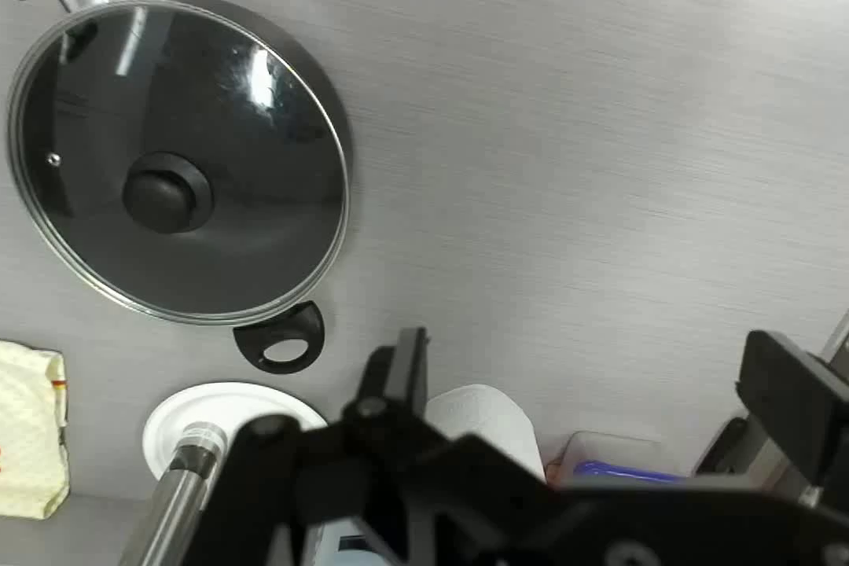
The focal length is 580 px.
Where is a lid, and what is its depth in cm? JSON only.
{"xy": [236, 235], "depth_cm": 46.5}
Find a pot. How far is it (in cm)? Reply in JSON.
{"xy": [320, 82], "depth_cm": 45.1}
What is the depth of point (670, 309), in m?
0.636
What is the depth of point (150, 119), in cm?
42.1
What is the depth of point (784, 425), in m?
0.140
